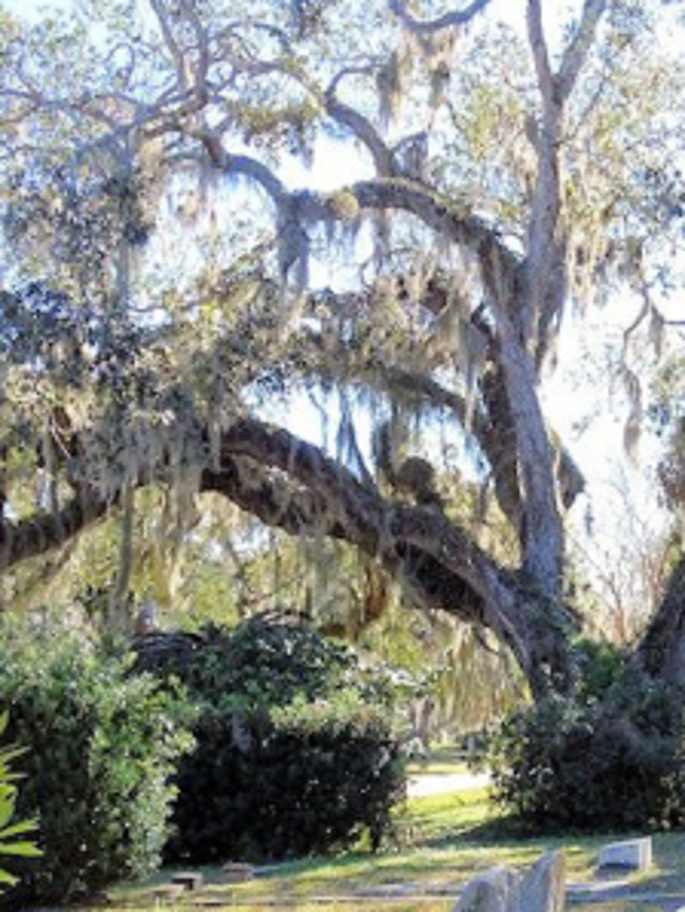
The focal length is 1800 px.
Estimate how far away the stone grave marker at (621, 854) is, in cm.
1257.0
